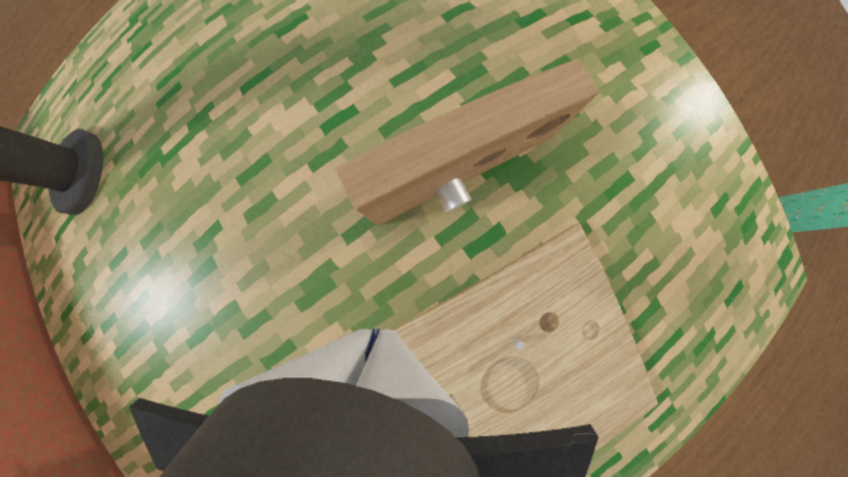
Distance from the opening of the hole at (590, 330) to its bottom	3 mm
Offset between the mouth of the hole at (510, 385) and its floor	5 mm
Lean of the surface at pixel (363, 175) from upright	90°
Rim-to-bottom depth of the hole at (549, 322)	7 mm
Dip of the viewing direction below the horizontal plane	87°
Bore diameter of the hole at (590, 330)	15 mm
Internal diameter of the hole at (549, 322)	15 mm
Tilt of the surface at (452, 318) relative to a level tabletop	0°
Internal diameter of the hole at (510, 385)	43 mm
